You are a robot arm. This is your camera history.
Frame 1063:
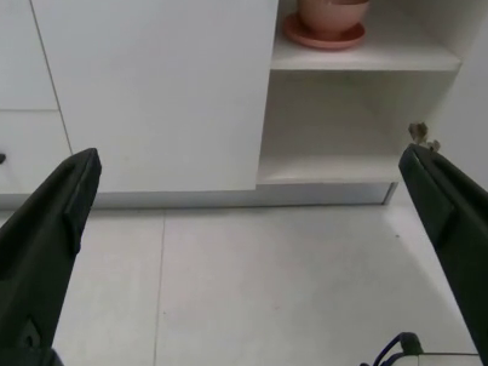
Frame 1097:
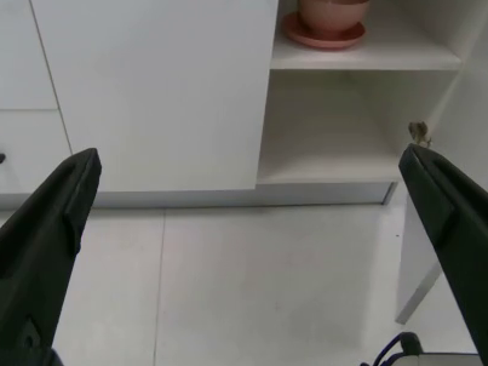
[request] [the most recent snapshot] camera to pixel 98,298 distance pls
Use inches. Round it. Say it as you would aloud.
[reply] thirty-one inches
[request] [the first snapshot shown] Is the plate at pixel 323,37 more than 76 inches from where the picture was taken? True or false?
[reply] false
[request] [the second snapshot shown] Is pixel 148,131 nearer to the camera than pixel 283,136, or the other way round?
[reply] pixel 148,131
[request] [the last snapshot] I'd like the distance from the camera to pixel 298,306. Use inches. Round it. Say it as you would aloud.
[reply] thirty-two inches
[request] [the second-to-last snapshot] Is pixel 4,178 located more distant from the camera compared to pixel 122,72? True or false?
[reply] true
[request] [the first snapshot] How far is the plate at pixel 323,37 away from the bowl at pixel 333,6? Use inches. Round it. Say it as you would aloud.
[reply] two inches
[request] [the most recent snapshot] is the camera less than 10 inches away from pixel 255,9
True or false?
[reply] false
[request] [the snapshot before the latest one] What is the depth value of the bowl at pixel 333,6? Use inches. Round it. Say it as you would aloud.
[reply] thirty inches
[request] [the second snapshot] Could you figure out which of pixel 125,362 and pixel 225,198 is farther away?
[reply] pixel 225,198
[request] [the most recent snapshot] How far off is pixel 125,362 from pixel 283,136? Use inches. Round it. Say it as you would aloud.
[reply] twenty-five inches
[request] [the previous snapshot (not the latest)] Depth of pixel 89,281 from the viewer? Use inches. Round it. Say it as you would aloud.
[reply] thirty-two inches
